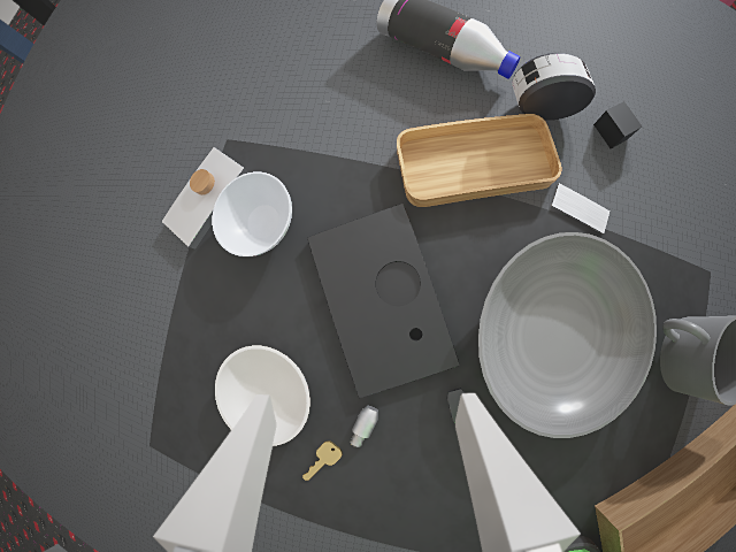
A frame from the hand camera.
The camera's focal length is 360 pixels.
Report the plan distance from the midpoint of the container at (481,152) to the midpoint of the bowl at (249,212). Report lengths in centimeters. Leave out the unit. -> 22.9
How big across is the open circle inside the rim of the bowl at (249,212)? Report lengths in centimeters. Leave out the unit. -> 8.1
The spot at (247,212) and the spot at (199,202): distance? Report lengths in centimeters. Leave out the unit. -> 5.9
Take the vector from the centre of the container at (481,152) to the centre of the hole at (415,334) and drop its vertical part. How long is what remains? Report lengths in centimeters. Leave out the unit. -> 18.3
